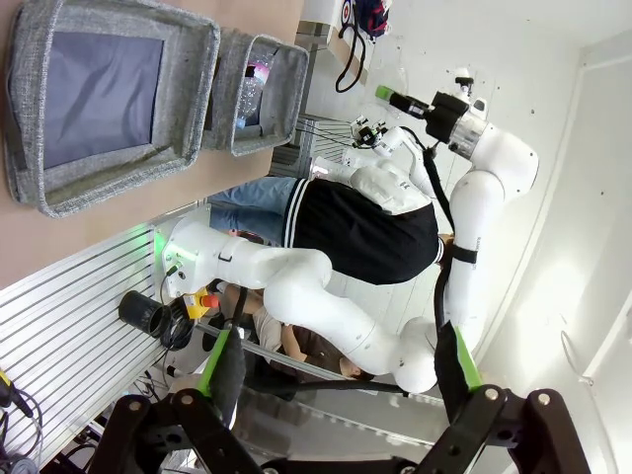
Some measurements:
**Question:** Depth estimate for the spot at (524,377), please. Answer in meters.
**Answer:** 2.41m

**Question:** Pick the nearer of the spot at (418,404) and the spot at (83,290).
**Answer:** the spot at (83,290)

**Question:** Guess how far the spot at (481,238) is from the lens. Answer in meters.
**Answer:** 0.59m

